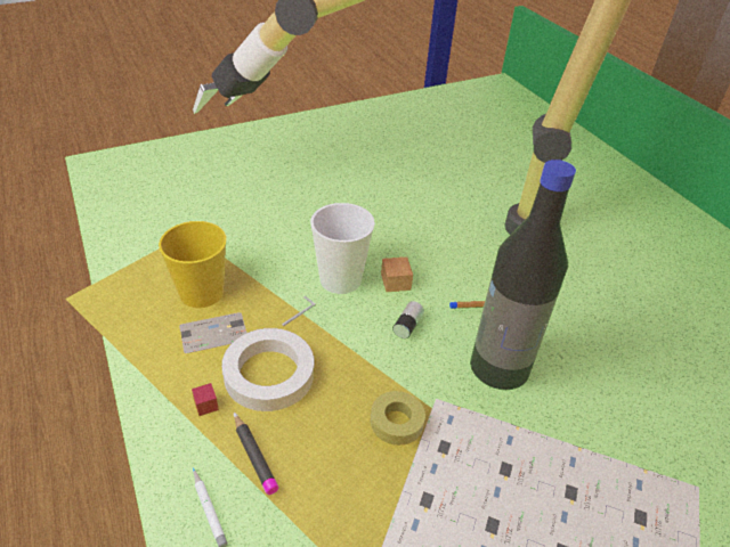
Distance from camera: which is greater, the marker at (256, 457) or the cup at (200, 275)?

the cup

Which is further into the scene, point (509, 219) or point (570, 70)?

point (509, 219)

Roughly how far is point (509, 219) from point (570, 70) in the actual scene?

approximately 25.2 cm

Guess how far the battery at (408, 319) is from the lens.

approximately 84.5 cm

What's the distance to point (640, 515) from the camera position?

approximately 68.5 cm

